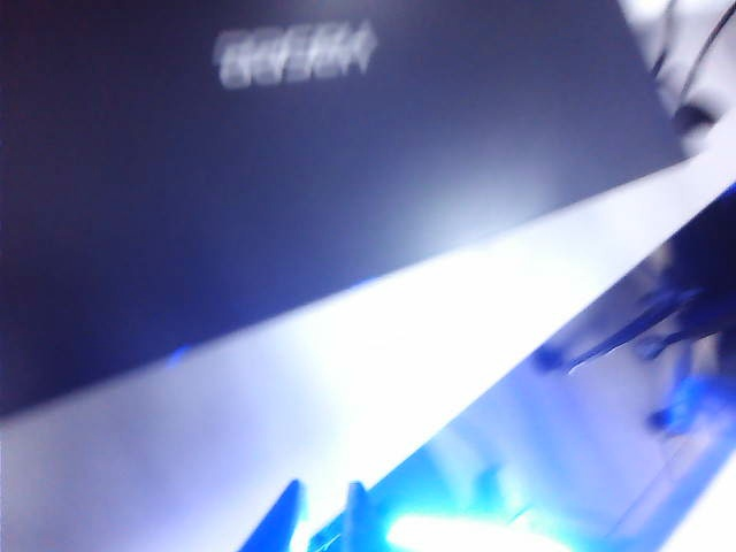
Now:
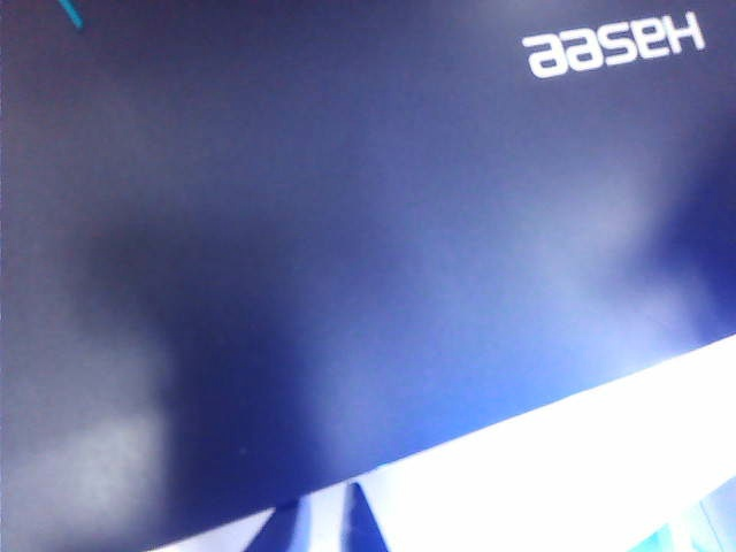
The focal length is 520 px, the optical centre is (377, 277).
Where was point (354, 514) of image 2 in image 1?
on the gripper
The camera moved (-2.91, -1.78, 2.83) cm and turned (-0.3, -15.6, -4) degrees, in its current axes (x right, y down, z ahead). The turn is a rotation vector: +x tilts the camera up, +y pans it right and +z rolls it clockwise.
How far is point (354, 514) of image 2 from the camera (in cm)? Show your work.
Match in image 1: it moves with the camera, so can't triangulate
Estimated depth ≈ 8.5 cm
